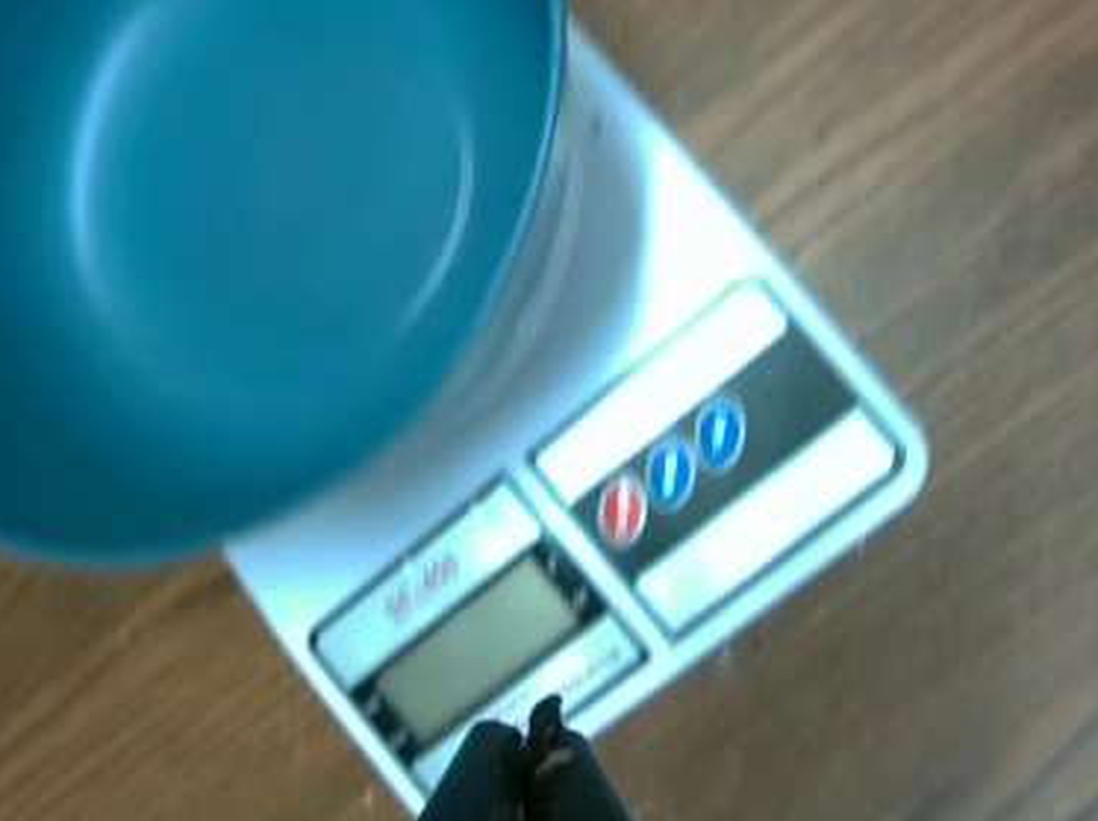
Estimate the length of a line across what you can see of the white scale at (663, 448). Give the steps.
Actual span ≈ 15.2 cm
Opposite edges: (283, 645), (765, 243)
Span in pixels = √((765 − 283)² + (645 − 243)²) = 628 px
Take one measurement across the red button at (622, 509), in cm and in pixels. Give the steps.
Actual span ≈ 1.7 cm
Opposite edges: (622, 475), (622, 548)
Span in pixels = 548 − 475 = 73 px
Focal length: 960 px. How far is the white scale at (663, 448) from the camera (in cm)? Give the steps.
Depth = focal length × actual span ÷ span in pixels = 960 × 15.2 ÷ 628 = 23.2 cm
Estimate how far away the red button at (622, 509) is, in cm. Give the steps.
Depth = focal length × actual span ÷ span in pixels = 960 × 1.7 ÷ 73 = 22.4 cm
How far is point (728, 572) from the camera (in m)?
0.219
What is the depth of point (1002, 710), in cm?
21.7
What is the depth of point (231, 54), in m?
0.229
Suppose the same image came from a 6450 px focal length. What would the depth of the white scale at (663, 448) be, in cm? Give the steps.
Depth = focal length × actual span ÷ span in pixels = 6450 × 15.2 ÷ 628 = 156.1 cm
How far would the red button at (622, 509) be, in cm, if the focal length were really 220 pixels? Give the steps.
Depth = focal length × actual span ÷ span in pixels = 220 × 1.7 ÷ 73 = 5.1 cm
